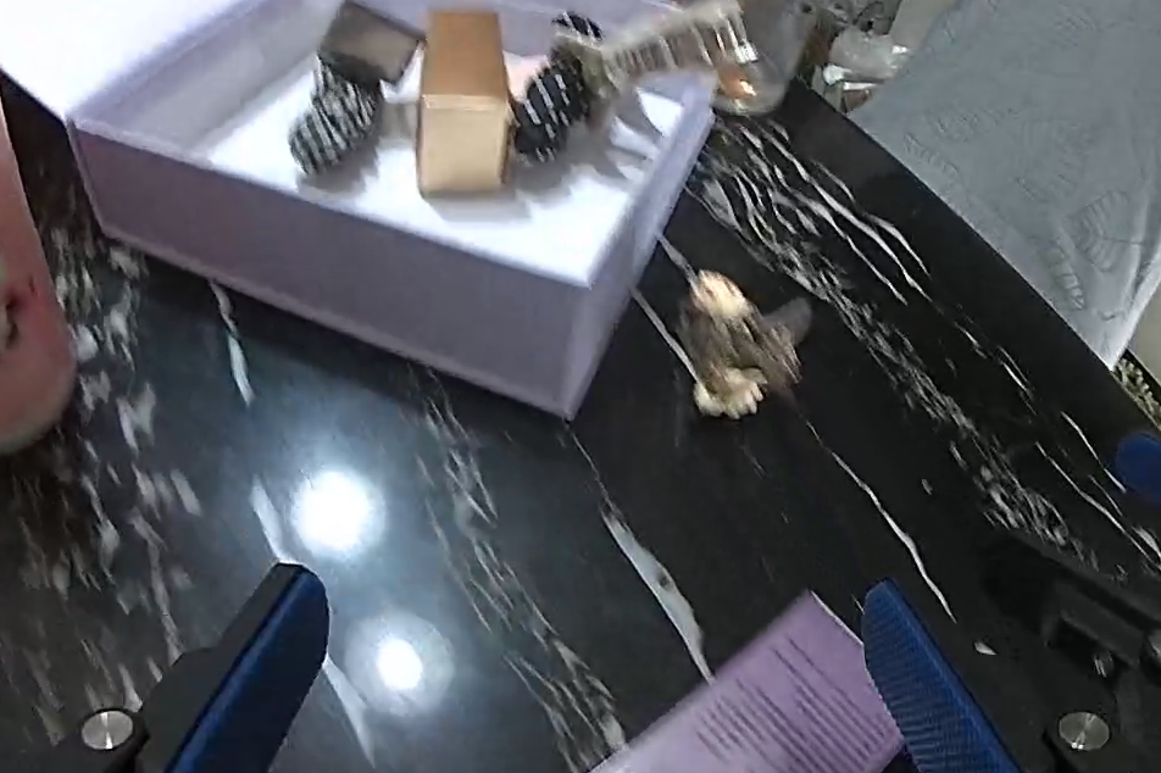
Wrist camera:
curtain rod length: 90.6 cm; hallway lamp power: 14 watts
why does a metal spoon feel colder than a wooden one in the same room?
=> metal conducts heat away from your hand faster than wood does.
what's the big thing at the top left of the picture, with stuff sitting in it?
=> it's an open box with a white inside.
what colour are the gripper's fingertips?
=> they're blue.
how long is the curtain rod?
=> 90.6 cm
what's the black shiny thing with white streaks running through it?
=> a marble-look tabletop
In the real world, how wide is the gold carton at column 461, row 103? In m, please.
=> 0.036 metres.
